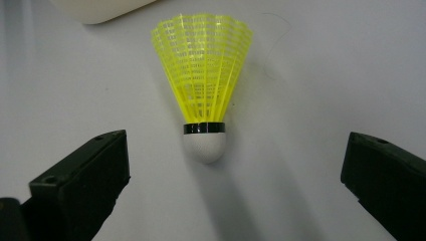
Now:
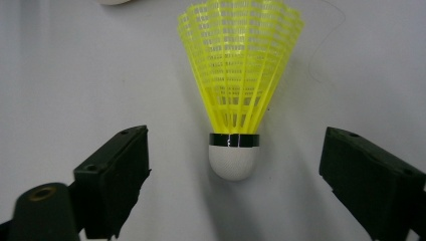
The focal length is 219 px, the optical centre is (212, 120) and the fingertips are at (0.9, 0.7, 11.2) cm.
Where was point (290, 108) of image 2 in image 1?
[251, 102]
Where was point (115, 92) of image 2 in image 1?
[99, 100]
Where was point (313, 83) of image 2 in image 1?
[269, 81]
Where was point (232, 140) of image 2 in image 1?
[201, 127]
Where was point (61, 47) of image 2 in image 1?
[47, 63]
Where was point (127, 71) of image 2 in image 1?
[109, 81]
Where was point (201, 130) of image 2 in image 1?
[177, 125]
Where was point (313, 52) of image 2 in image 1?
[267, 55]
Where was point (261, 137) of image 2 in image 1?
[227, 125]
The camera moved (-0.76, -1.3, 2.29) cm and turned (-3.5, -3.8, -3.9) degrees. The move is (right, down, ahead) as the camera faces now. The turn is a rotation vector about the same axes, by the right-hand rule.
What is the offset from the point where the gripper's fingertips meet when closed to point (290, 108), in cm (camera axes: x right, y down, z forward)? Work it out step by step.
Match in image 1: (251, 102)
Lens distortion: small
Without the rotation = (251, 102) rotated by (3.5, 3.8, 3.9) degrees = (268, 91)
Parallax in x = 268 − 290 = -22 px
Pixels from centre = 268 − 212 = 56 px
Depth = (focal length × move right − pixels from centre × move ahead) / parallax = (219 × (-0.76) − 56 × 2.29) / (-22) = (-166.44 − 128.24) / (-22) = -294.68 / (-22) = 13.4 cm
Right of the camera = (x − centre x) × depth / focal length = (290 − 212) × 13.4 / 219 = 4.8 cm
Down from the camera = (y − centre y) × depth / focal length = (108 − 120) × 13.4 / 219 = -0.7 cm
Offset = (right, down, depth) − fingertips = (4.8, -0.7, 13.4) − (0.9, 0.7, 11.2) = (3.9, -1.4, 2.2) cm
Would the fingertips close on that exact spot? no
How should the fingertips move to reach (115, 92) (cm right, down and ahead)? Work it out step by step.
Match in image 1: (99, 100)
Lens distortion: small
Without the rotation = (99, 100) rotated by (3.5, 3.8, 3.9) degrees = (118, 80)
Parallax in y = 80 − 92 = -12 px
Pixels from centre = 80 − 120 = -40 px
Depth = (focal length × move down − pixels from centre × move ahead) / parallax = (219 × (-1.3) − (-40) × 2.29) / (-12) = (-284.7 − (-91.6)) / (-12) = -193.1 / (-12) = 16.1 cm
Right of the camera = (x − centre x) × depth / focal length = (115 − 212) × 16.1 / 219 = -7.1 cm
Down from the camera = (y − centre y) × depth / focal length = (92 − 120) × 16.1 / 219 = -2.1 cm
Offset = (right, down, depth) − fingertips = (-7.1, -2.1, 16.1) − (0.9, 0.7, 11.2) = (-8.0, -2.8, 4.9) cm
Would the fingertips close on that exact spot? no
